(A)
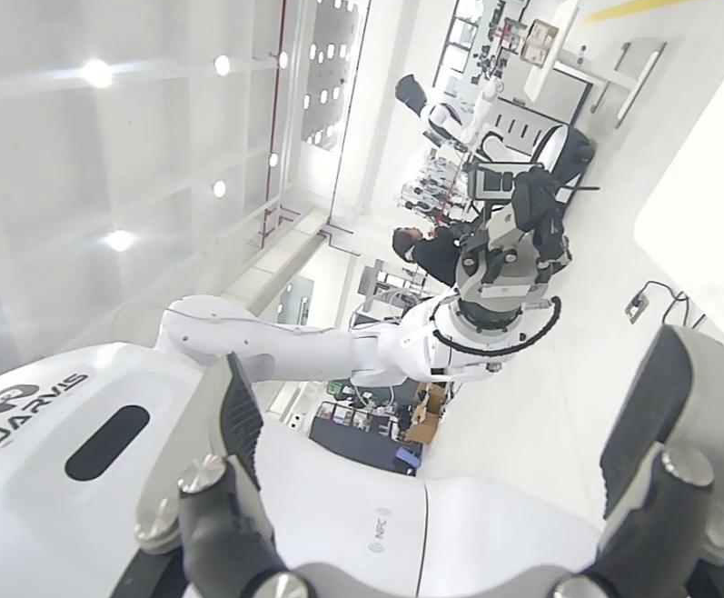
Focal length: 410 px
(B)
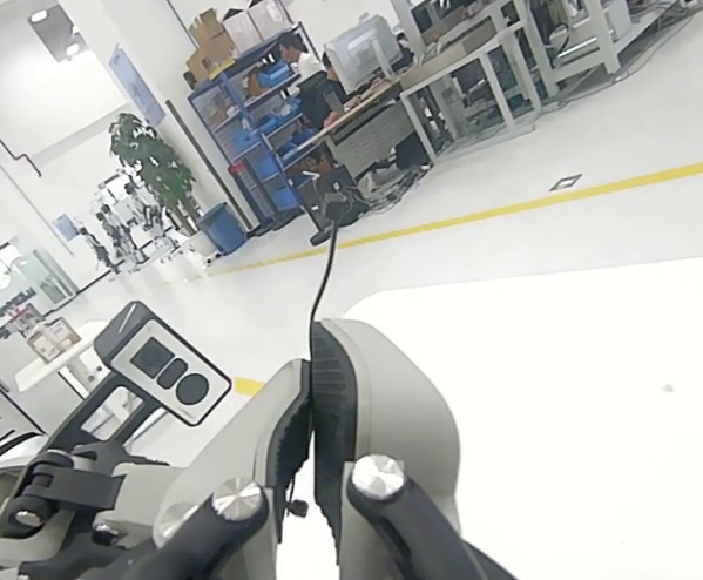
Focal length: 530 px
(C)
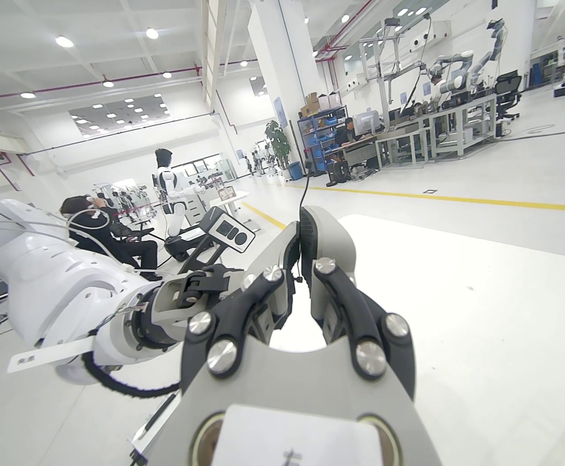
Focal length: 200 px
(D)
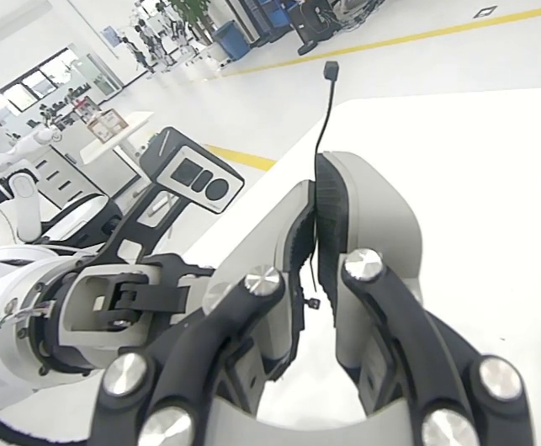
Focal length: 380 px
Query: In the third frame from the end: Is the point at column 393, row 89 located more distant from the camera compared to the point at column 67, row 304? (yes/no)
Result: No.
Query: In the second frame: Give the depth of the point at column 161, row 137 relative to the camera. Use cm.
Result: 507cm.
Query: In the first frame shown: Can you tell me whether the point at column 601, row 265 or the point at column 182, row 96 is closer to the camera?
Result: The point at column 601, row 265.
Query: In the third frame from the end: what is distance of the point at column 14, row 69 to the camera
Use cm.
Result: 591cm.
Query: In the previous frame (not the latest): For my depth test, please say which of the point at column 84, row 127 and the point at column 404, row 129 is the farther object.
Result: The point at column 84, row 127.
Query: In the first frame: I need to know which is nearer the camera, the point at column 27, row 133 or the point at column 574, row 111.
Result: The point at column 574, row 111.
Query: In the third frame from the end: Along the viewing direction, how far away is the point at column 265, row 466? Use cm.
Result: 9cm.
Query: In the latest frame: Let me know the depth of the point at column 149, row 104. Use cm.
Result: 521cm.
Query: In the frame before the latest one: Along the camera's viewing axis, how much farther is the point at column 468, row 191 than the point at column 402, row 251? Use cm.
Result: 161cm.
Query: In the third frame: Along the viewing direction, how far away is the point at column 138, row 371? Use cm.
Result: 132cm.
